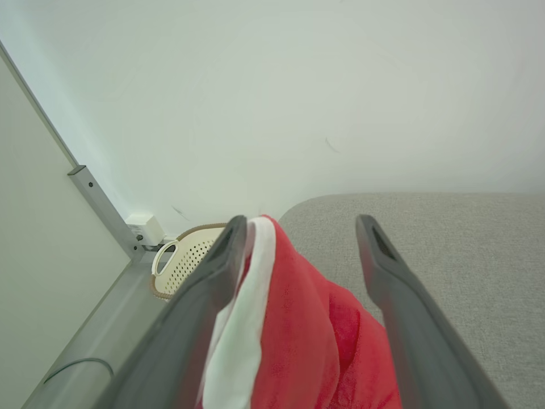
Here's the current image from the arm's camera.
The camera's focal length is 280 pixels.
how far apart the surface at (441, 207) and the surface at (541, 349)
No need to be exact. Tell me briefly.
The distance is about 177 mm.
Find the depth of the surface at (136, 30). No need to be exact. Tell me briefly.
Depth: 463 mm.
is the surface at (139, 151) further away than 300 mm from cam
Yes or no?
yes
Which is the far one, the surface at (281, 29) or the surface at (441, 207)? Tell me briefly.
That's the surface at (281, 29).
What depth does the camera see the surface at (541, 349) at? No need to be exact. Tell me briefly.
173 mm from the camera.
